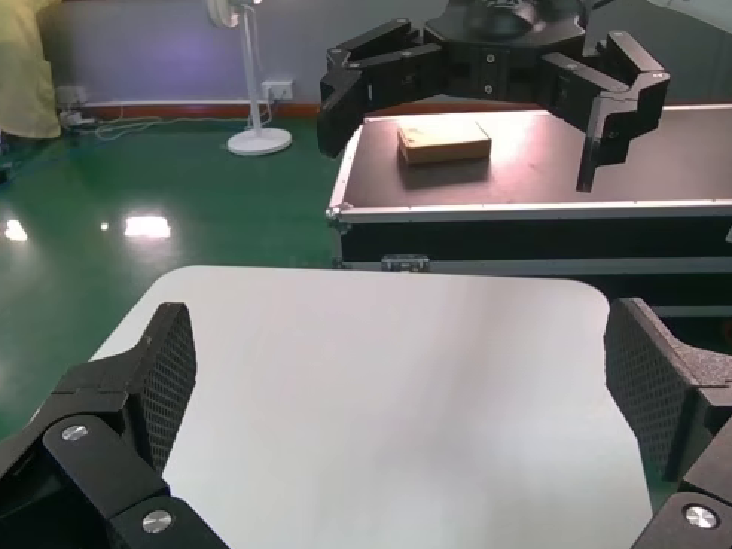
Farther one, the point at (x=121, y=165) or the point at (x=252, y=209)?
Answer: the point at (x=121, y=165)
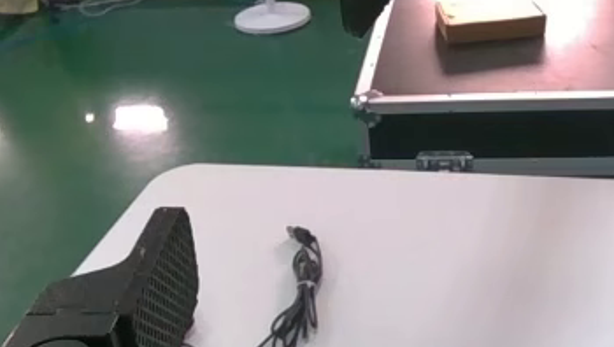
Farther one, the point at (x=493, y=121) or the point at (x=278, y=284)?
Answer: the point at (x=493, y=121)
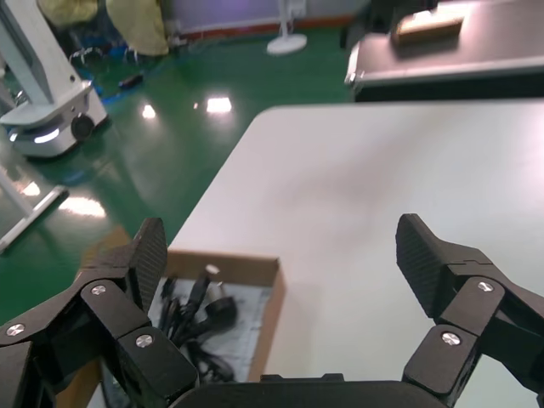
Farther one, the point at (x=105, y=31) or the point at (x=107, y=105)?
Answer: the point at (x=105, y=31)
